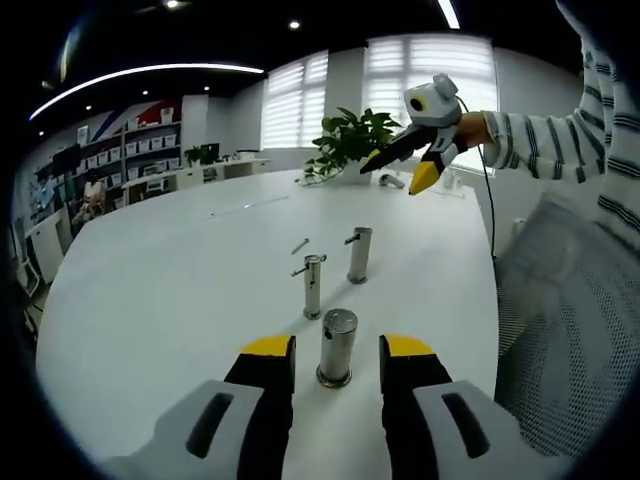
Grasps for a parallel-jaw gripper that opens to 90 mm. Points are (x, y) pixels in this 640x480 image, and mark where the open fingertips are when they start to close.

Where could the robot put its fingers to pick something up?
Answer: [[302, 278], [321, 299]]

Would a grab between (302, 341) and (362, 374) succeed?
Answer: Yes

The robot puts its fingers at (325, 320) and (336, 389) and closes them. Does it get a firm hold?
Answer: Yes

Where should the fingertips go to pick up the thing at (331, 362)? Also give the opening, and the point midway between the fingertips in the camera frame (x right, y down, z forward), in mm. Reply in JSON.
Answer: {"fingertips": [[292, 355], [377, 346]], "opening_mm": 56, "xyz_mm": [2, 69, 123]}

